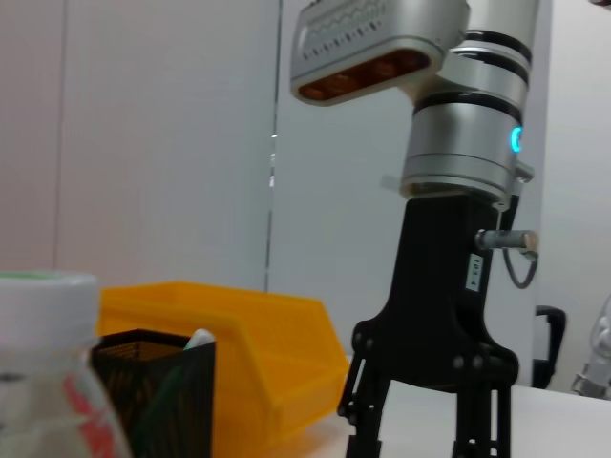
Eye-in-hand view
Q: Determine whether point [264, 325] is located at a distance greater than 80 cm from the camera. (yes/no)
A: no
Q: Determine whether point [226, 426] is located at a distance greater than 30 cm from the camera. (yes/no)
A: yes
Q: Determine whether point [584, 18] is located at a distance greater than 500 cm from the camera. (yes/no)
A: no
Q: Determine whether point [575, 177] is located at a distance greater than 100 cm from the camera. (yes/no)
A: yes
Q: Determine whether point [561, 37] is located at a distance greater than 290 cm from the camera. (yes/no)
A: no
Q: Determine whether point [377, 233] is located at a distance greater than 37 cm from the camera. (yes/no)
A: yes
